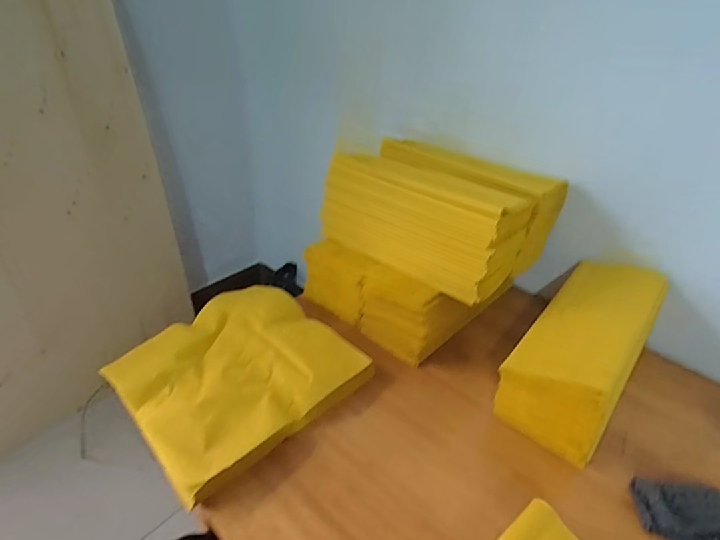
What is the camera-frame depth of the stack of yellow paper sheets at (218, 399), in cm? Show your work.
Edges: (168, 480), (366, 354)
Actual size across the line of sight ≈ 34.5 cm
Apparent size = √((366 − 168)² + (480 − 354)²) = 235 px
Focal length ≈ 430 px
Distance from the camera = focal length × actual size / apparent size = 430 × 34.5 / 235 = 63.1 cm
